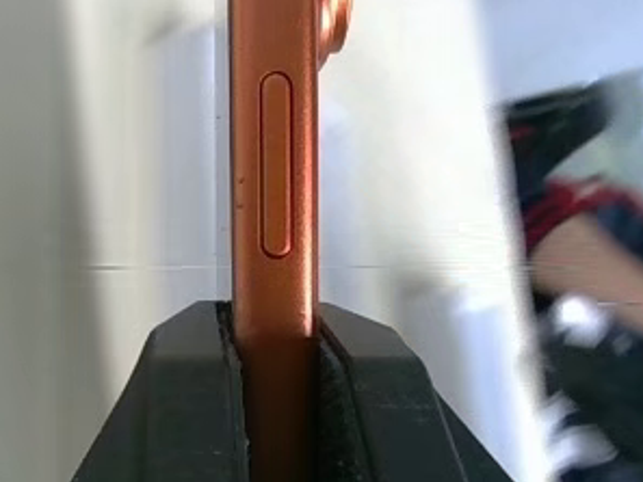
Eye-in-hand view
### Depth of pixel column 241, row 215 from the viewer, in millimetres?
81 mm

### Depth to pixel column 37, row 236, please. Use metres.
0.184 m

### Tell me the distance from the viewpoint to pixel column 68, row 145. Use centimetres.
20.1 cm

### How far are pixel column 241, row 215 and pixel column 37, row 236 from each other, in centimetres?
11.7 cm

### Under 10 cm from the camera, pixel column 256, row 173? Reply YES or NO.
YES

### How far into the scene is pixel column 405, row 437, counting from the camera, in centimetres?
7.0 cm

